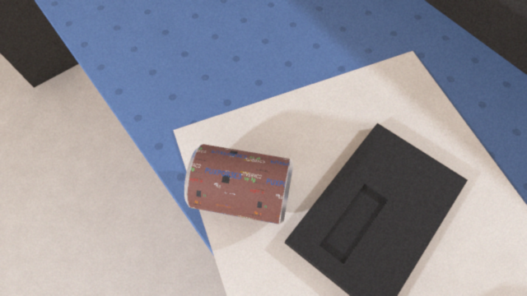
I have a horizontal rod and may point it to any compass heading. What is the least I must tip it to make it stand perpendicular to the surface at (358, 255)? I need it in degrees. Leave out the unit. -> 90
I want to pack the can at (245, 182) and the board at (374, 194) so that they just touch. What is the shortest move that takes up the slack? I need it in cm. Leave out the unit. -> 1.6
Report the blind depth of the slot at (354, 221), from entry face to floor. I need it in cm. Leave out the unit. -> 0.5
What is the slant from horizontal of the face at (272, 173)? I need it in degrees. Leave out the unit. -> 7
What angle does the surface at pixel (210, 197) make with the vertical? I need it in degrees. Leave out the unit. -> 36
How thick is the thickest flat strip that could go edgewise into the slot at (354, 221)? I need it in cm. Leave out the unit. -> 3.3
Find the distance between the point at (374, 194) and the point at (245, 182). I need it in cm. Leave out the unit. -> 16.4
